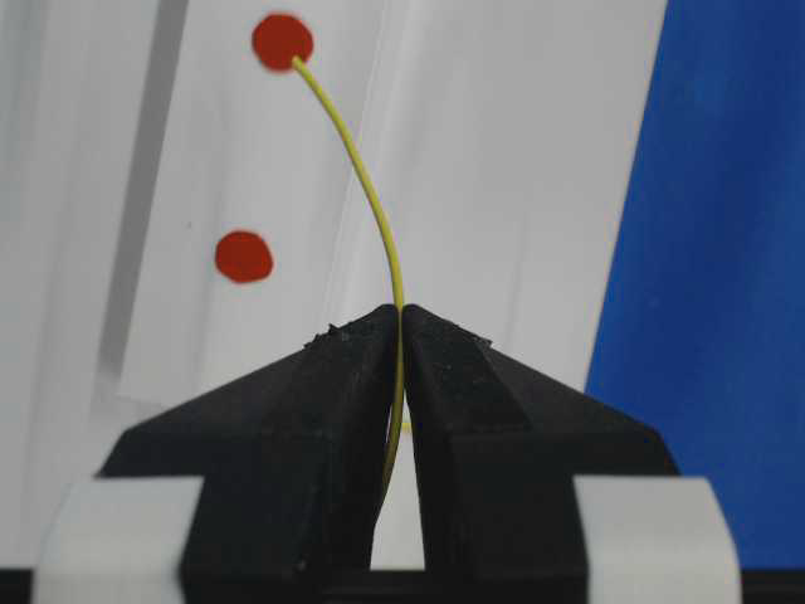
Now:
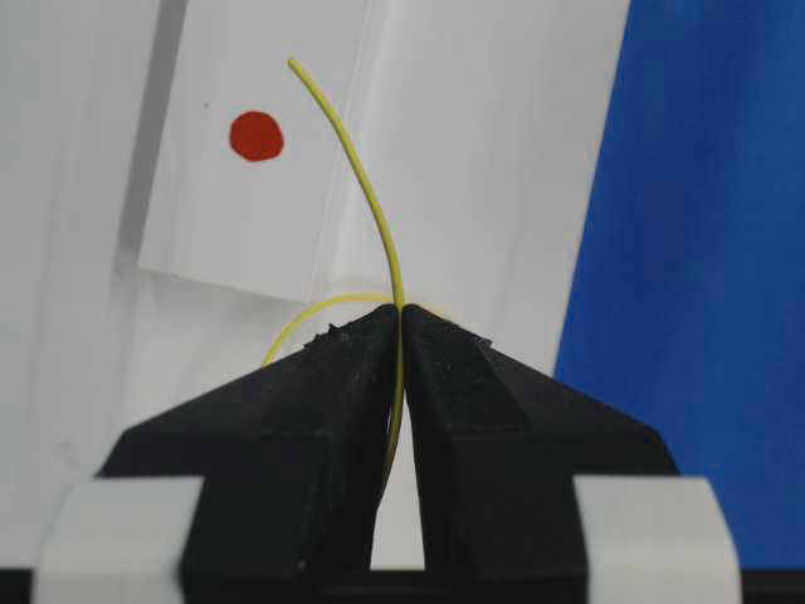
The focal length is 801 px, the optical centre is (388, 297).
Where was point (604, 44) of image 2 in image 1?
[619, 141]
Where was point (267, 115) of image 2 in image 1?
[254, 234]
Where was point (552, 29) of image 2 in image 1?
[564, 127]
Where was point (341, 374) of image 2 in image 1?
on the gripper
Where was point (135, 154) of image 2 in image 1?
[114, 269]
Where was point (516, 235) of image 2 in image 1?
[523, 348]
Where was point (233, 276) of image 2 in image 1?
hidden
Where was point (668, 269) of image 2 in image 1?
[685, 379]
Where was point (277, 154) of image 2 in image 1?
[267, 274]
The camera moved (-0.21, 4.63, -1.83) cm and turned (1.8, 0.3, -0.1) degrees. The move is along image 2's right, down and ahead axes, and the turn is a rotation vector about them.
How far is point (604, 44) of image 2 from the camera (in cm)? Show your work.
Match in image 1: (619, 141)
Lens distortion: small
Corrected for the turn = (619, 141) rotated by (-1.8, -0.3, 0.1) degrees = (613, 168)
Disparity in y = 168 - 44 = 124 px
Pixels from centre = 168 - 297 = -129 px
Depth = (focal length * move down - pixels from centre * move ahead) / disparity = (801 * 4.63 - (-129) * (-1.83)) / 124 = (3708.63 - 236.07) / 124 = 3472.56 / 124 = 28.0 cm
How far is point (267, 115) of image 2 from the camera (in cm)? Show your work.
Match in image 1: (254, 234)
Lens distortion: small
Corrected for the turn = (254, 234) rotated by (-1.8, -0.3, 0.1) degrees = (250, 259)
Disparity in y = 259 - 115 = 144 px
Pixels from centre = 259 - 297 = -38 px
Depth = (focal length * move down - pixels from centre * move ahead) / disparity = (801 * 4.63 - (-38) * (-1.83)) / 144 = (3708.63 - 69.54) / 144 = 3639.09 / 144 = 25.3 cm
